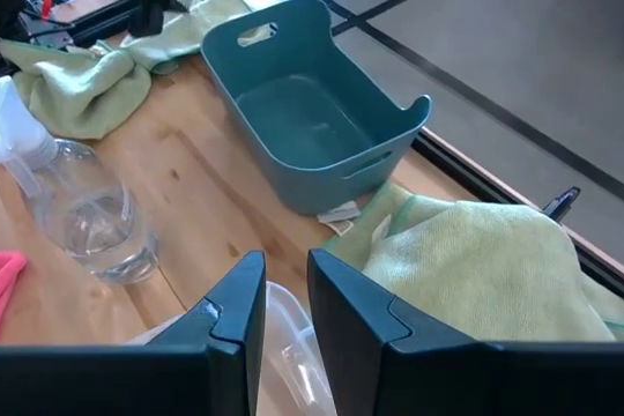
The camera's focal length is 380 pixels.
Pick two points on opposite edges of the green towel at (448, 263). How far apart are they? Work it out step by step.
Physical size ≈ 28.8 cm
Edge pixels: (327, 244), (605, 288)
Size in pixels = √((605 − 327)² + (288 − 244)²) = 281 px
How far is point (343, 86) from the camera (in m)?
0.527
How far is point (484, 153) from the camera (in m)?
1.544
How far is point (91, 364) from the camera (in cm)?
3.3
